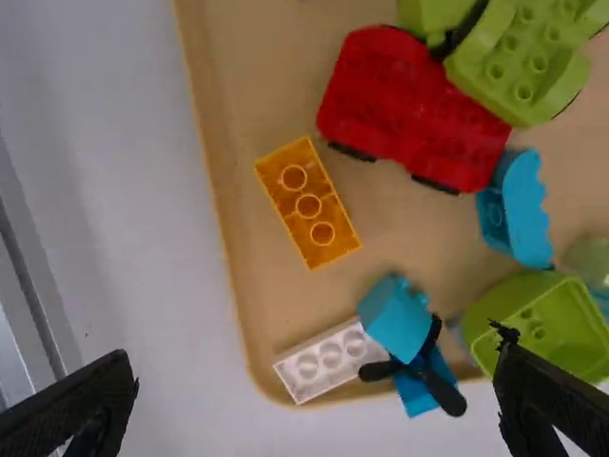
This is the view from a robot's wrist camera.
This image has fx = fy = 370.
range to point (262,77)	19.6cm
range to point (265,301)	22.2cm
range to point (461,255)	22.2cm
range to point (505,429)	9.0cm
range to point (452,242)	22.0cm
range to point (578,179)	21.5cm
